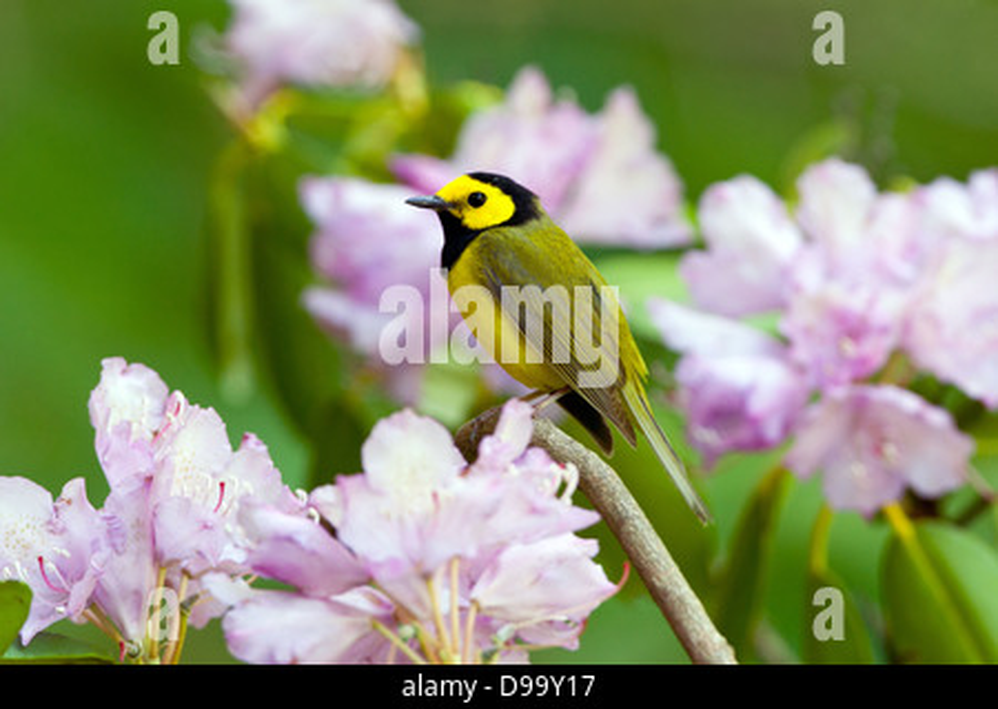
Query: Need to know the nearer one: the bare twig at pixel (624, 532) or the bird at pixel (548, 313).
Result: the bare twig
Query: So how far is the bare twig at pixel (624, 532) from the point at (919, 224)?
Result: 384 mm
Query: the green leaf at pixel (750, 563) or the point at (289, 499) nearer to camera
Result: the point at (289, 499)
Query: Please verify whether the lens is less than 200 mm from the flower cluster at pixel (424, 557).
Result: no
Query: What's the camera depth reading for the point at (919, 224)?
Result: 937 mm
Query: Using depth, how far is the bird at pixel (548, 313) from the green leaf at pixel (750, 563)?
Result: 180 mm
Query: Find the depth of the point at (653, 227).
Result: 1015 mm
